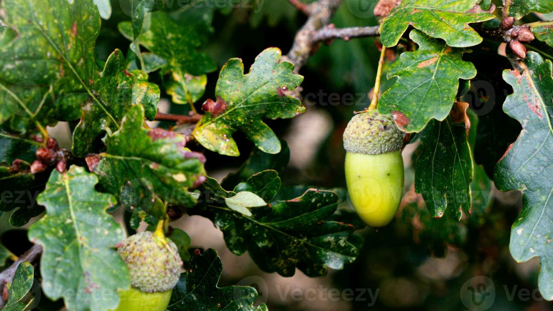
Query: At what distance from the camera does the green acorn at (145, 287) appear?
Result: 16.7 cm
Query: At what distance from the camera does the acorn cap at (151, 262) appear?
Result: 16.8 cm
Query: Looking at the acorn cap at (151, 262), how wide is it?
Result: 1.6 cm
